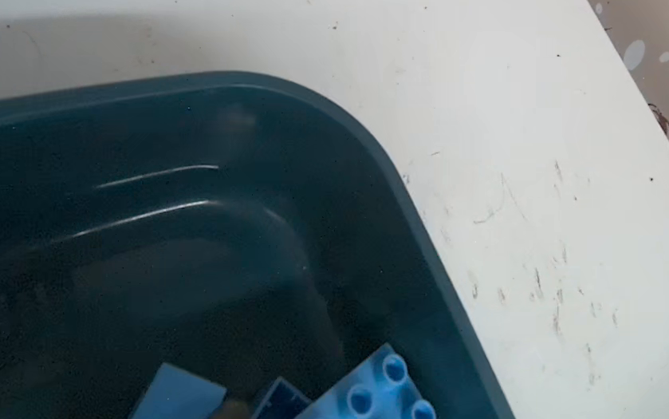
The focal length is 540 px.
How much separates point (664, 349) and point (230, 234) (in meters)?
0.248

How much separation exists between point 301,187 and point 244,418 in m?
0.118

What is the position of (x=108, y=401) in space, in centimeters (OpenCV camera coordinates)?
(-6.3, 5.1, 19.8)

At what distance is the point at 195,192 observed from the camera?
218 millimetres

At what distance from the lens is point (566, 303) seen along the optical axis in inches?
10.94

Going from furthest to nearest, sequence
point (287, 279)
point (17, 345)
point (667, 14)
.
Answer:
point (667, 14) > point (287, 279) > point (17, 345)

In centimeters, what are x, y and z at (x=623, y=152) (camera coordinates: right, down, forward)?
(20.1, -3.5, 34.2)

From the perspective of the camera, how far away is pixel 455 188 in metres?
0.278

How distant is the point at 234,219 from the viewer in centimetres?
22.6

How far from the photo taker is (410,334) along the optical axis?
194mm

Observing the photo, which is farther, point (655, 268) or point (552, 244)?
point (655, 268)

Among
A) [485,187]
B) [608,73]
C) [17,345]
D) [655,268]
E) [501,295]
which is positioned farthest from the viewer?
[608,73]

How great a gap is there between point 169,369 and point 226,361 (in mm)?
37

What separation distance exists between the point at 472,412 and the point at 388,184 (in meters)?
0.073

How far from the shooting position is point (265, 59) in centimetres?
26.4

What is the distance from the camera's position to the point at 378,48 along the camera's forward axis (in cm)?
29.2

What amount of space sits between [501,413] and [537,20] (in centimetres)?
28.0

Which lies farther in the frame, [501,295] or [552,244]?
[552,244]

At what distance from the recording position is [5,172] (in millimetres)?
168

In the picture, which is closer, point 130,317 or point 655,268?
point 130,317

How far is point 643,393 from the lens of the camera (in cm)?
27.6

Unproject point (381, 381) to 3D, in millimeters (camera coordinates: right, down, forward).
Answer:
(17, 49, 180)

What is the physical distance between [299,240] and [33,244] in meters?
0.082
